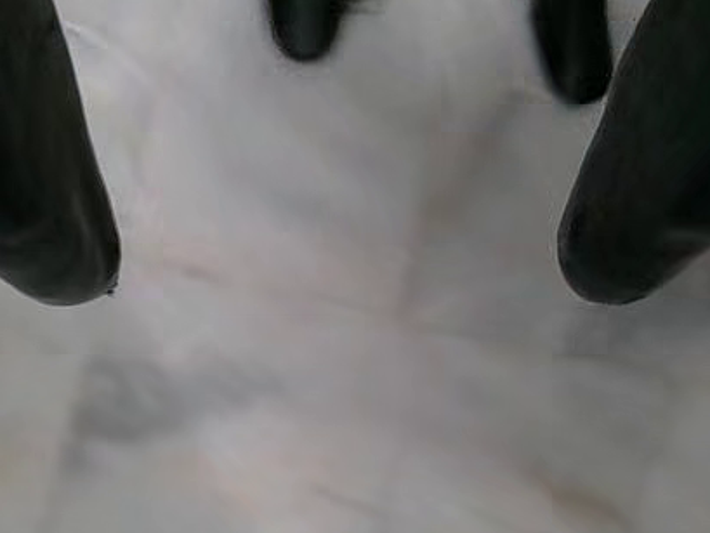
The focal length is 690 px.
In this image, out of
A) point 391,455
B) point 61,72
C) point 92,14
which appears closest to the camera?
point 61,72

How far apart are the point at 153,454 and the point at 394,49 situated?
0.42 meters

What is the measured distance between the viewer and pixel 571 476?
0.74 metres

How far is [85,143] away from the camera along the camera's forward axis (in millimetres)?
88

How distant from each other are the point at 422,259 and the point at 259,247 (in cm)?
15.4

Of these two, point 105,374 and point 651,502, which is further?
point 651,502

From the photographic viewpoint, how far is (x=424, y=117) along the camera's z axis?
639 millimetres

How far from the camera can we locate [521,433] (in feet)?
2.39

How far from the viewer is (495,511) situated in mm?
723

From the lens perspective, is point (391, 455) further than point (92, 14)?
Yes

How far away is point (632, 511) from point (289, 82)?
0.58m

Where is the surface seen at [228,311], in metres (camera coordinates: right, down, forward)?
(-0.116, 0.042, 0.633)

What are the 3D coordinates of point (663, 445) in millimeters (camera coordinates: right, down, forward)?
(339, 196, 757)

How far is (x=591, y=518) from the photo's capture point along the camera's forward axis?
2.443 feet

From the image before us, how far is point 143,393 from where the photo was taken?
0.63 metres

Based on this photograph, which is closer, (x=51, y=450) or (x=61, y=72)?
(x=61, y=72)

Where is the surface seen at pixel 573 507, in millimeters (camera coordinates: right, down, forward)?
(238, 262, 741)

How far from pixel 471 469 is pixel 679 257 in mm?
668

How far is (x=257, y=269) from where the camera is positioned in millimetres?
633

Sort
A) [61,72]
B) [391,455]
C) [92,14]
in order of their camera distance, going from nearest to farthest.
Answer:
[61,72], [92,14], [391,455]

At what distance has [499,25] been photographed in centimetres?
63.3

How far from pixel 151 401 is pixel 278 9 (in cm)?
35.9

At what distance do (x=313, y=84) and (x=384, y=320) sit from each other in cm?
22.3
